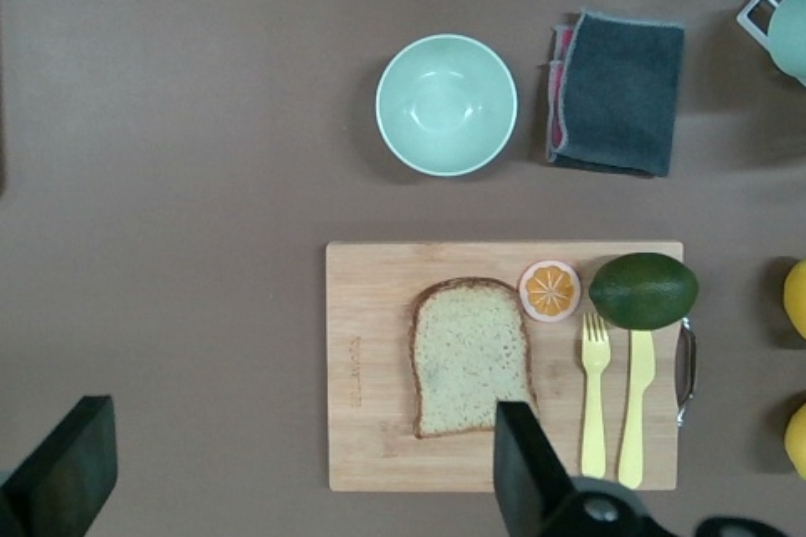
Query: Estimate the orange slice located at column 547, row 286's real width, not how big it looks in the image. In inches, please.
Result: I'd put it at 2.2 in.
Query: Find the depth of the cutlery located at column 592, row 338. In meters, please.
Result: I'd say 0.587 m.
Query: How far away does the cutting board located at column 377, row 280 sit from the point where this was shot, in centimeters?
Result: 60.0 cm or so.
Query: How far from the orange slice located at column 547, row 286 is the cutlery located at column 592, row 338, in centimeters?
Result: Roughly 6.2 cm in a straight line.
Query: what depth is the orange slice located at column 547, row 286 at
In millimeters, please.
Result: Around 592 mm.
